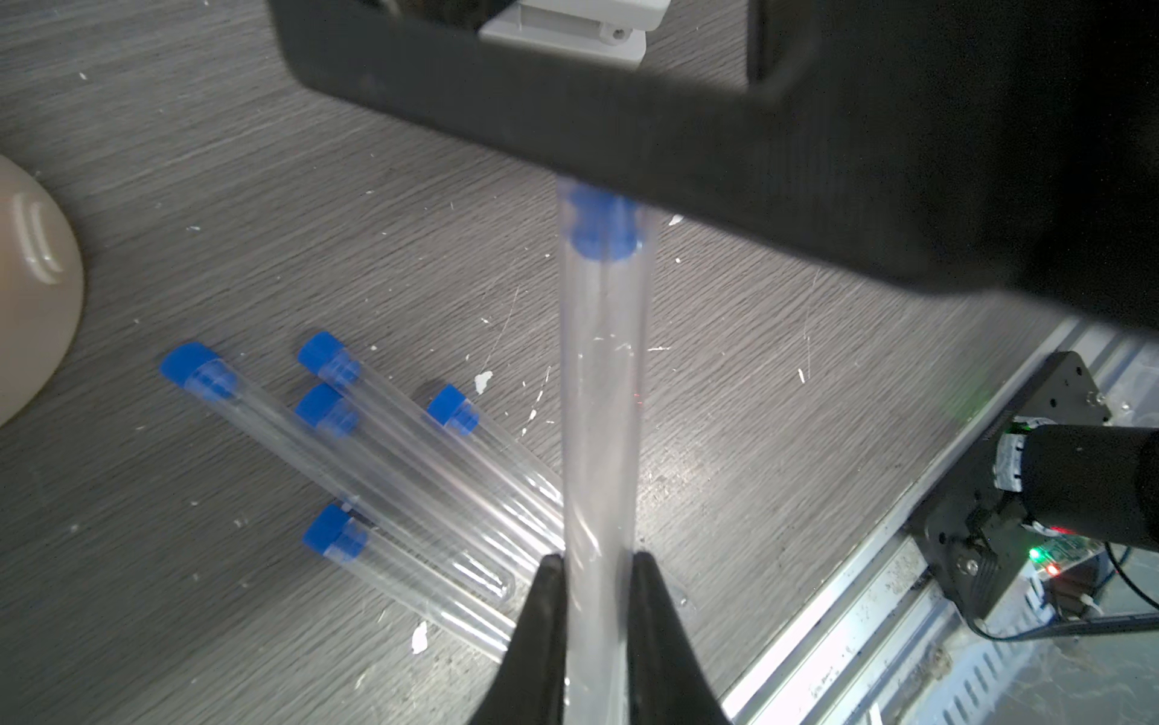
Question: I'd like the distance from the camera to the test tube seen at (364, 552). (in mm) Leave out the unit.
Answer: 171

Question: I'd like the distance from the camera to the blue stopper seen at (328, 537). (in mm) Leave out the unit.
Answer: 166

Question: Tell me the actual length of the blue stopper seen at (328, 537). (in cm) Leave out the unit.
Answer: 2.2

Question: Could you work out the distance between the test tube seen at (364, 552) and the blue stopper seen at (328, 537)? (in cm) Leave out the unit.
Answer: 1.5

